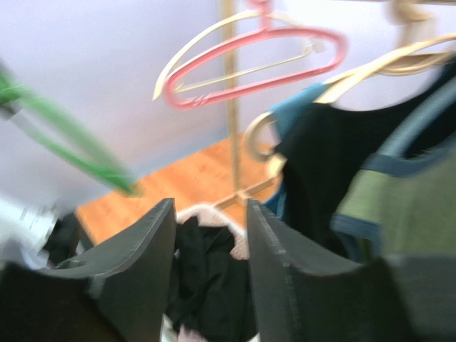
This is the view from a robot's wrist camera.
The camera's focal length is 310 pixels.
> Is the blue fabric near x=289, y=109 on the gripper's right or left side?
right
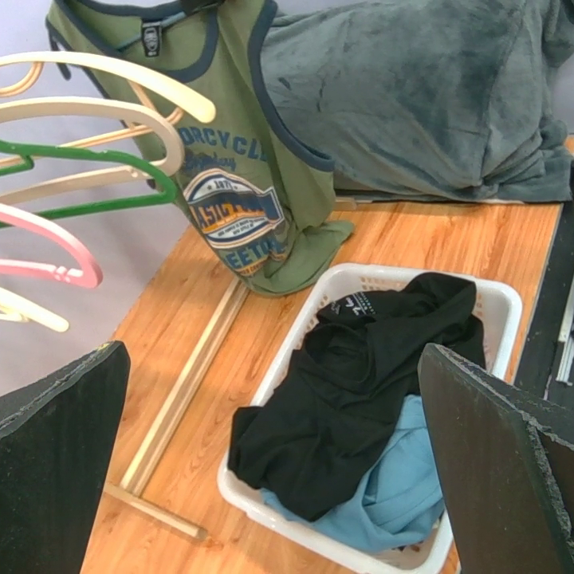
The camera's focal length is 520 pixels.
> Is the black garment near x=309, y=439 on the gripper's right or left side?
right
